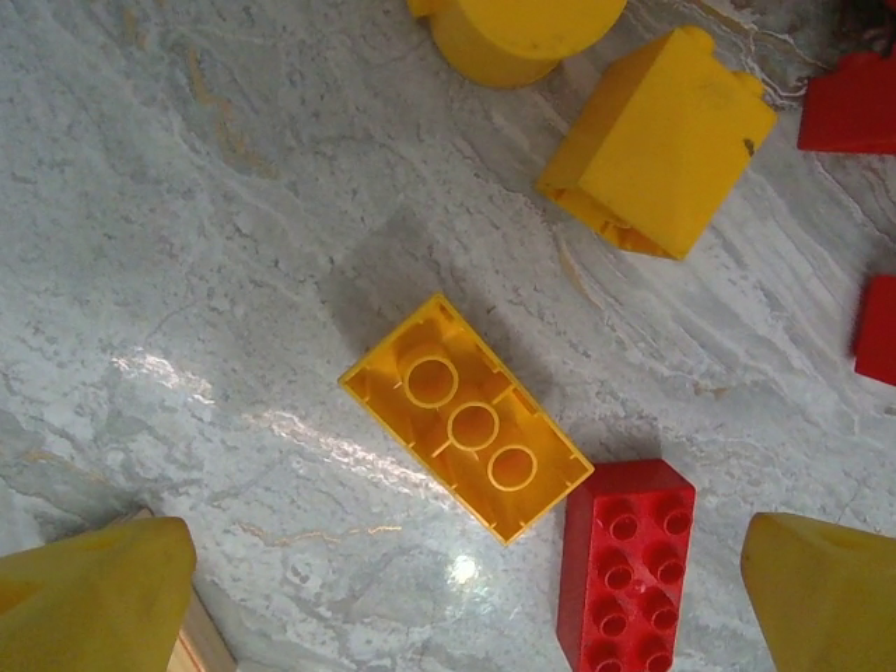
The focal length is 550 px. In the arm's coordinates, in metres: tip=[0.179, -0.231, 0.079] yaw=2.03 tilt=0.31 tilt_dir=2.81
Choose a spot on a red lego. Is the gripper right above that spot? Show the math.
Red lego: pixel (623, 562)
Spot straight below the gripper: (421, 436)
Error right in the image ≈ 0.058 m
Error up in the image ≈ -0.043 m
Image right, in the arm's axes = (cos(yaw), sin(yaw)) = (cos(2.03), sin(2.03)) = (-0.443, 0.896)
Image up, in the arm's axes = (-sin(yaw), cos(yaw)) = (-0.896, -0.443)
Move = error right × image right + error up × image up = 0.058 × (-0.443, 0.896) + (-0.043) × (-0.896, -0.443) = (0.013, 0.071) m
Target = tip + move = (0.179, -0.231) + (0.013, 0.071) = (0.192, -0.160) m
Length of the move = √(0.013² + 0.071²) = 0.072 m
Lined up (within 0.02 m)? 0.072 ≥ 0.02, so no
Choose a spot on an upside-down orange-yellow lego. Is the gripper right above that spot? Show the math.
Upside-down orange-yellow lego: pixel (469, 422)
Spot straight below the gripper: (421, 436)
Error right in the image ≈ 0.013 m
Error up in the image ≈ 0.002 m
Image right, in the arm's axes = (cos(yaw), sin(yaw)) = (cos(2.03), sin(2.03)) = (-0.443, 0.896)
Image up, in the arm's axes = (-sin(yaw), cos(yaw)) = (-0.896, -0.443)
Move = error right × image right + error up × image up = 0.013 × (-0.443, 0.896) + 0.002 × (-0.896, -0.443) = (-0.008, 0.011) m
Target = tip + move = (0.179, -0.231) + (-0.008, 0.011) = (0.171, -0.220) m
Length of the move = √((-0.008)² + 0.011²) = 0.014 m
Lined up (within 0.02 m)? 0.014 < 0.02, so yes
